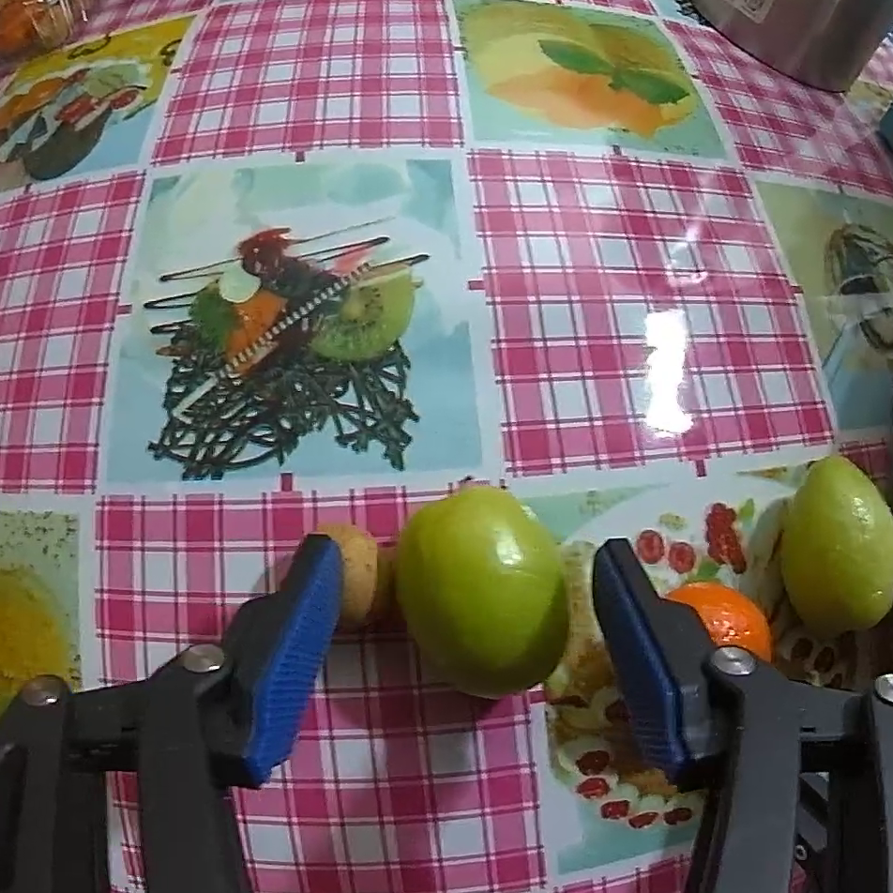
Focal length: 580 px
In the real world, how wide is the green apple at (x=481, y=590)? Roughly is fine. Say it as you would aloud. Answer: Four centimetres
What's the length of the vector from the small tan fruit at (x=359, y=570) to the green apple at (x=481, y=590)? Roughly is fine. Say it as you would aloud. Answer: Three centimetres
